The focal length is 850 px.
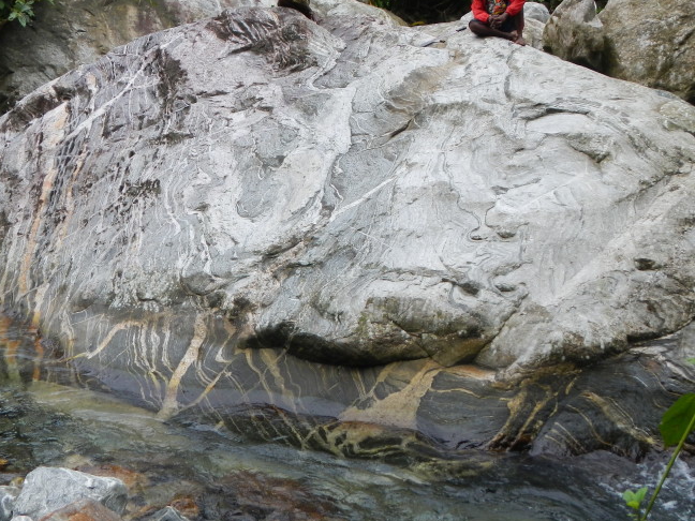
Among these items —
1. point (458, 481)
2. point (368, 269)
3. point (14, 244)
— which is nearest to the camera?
point (458, 481)

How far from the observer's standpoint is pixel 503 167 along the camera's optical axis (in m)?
5.48

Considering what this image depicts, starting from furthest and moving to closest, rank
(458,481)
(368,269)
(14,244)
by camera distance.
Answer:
(14,244) → (368,269) → (458,481)

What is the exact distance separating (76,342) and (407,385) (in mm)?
2390

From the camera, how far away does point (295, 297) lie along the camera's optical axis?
5.20 m

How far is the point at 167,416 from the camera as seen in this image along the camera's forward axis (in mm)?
5011

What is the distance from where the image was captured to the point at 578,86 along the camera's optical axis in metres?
5.86

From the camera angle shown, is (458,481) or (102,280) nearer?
(458,481)

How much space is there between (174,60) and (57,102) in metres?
1.21

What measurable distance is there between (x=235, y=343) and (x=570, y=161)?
237 cm

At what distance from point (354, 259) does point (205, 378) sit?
117cm

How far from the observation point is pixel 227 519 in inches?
151

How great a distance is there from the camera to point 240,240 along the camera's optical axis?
18.5 feet

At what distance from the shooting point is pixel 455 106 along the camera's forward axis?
5.98 metres

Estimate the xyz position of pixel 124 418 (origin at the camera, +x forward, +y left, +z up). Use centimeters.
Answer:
(494, 130, -92)

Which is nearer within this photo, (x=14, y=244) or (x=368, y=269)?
(x=368, y=269)

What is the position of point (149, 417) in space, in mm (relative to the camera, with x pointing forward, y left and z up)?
(4992, 1165, -924)

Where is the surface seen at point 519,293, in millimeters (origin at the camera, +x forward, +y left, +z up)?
(4870, -974, -184)

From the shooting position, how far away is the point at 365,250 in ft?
17.3

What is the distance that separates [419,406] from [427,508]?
796 mm

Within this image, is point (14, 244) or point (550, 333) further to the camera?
point (14, 244)

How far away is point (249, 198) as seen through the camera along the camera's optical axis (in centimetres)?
587

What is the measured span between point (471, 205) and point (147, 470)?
8.17ft
